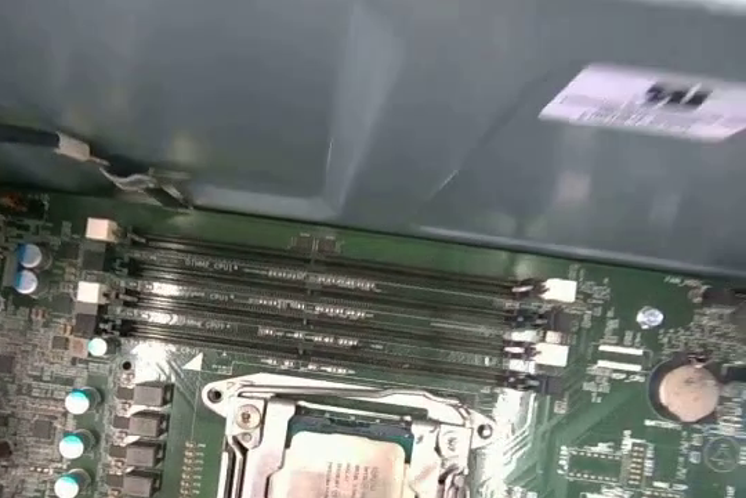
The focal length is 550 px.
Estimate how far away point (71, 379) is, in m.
0.193
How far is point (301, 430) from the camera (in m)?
0.187
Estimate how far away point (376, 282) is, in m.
0.191
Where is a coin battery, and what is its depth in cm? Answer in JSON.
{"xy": [690, 392], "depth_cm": 18.7}
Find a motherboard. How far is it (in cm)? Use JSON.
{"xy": [608, 493], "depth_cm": 19.3}
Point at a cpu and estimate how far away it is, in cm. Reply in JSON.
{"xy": [339, 480], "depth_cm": 18.5}
